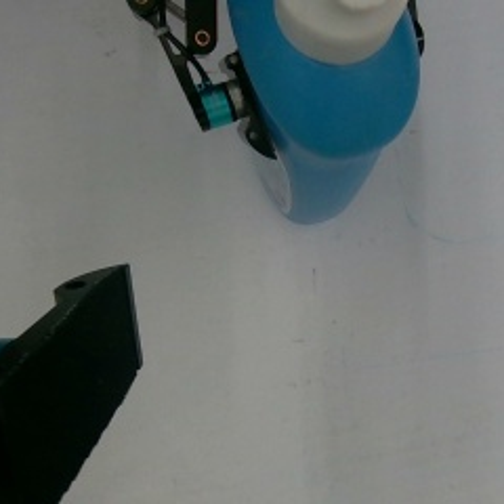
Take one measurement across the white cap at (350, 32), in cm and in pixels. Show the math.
Actual size ~ 2.8 cm
Edge pixels: (284, 32), (391, 32)
Size in the image = 391 - 284 = 107 px
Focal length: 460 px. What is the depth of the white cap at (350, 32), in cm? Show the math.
Distance = focal length * actual size / size in the image = 460 * 2.8 / 107 = 12.0 cm
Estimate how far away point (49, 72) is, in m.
0.29
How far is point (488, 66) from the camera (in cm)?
30.8
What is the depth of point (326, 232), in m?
0.29
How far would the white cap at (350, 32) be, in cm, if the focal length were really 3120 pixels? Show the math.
Distance = focal length * actual size / size in the image = 3120 * 2.8 / 107 = 81.6 cm
